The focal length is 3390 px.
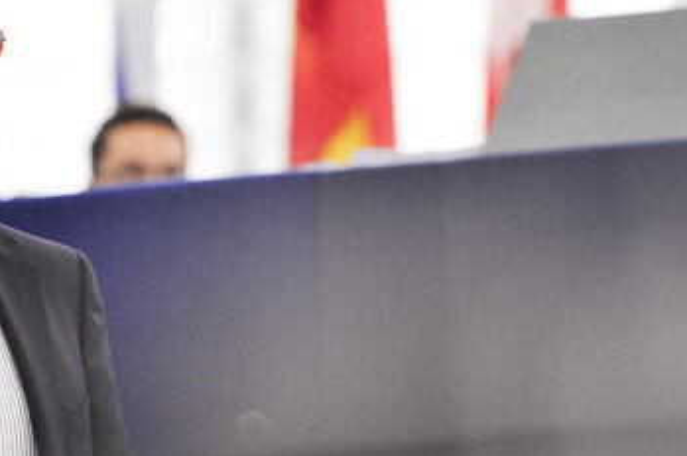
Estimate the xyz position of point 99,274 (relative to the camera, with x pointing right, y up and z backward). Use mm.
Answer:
(-335, -64, -4640)

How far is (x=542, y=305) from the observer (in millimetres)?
3692

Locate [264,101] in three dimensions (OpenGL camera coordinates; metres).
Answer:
(-0.33, 0.54, -14.41)

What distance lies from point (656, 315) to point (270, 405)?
0.76m

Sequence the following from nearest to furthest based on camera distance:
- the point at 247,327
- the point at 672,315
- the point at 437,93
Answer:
the point at 672,315 < the point at 247,327 < the point at 437,93

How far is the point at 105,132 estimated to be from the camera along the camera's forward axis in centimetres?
912

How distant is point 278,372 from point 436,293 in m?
0.43

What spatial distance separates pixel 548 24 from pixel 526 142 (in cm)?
30

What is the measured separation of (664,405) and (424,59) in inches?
404

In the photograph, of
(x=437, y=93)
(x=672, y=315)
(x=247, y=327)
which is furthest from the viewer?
(x=437, y=93)

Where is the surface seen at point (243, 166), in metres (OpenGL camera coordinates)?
(-0.42, 0.26, -14.31)

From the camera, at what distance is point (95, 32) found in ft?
46.5

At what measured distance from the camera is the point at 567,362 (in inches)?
145

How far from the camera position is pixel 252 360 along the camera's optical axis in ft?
14.1

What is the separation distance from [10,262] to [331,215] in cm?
40

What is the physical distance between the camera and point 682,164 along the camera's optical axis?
367 centimetres

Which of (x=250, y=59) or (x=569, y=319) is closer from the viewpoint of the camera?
(x=569, y=319)

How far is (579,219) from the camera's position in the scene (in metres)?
3.69

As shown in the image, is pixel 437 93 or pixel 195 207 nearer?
pixel 195 207

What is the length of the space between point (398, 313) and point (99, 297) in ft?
1.43

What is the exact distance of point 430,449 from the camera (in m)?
3.84

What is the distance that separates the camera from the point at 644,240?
366 centimetres

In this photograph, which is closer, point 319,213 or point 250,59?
point 319,213
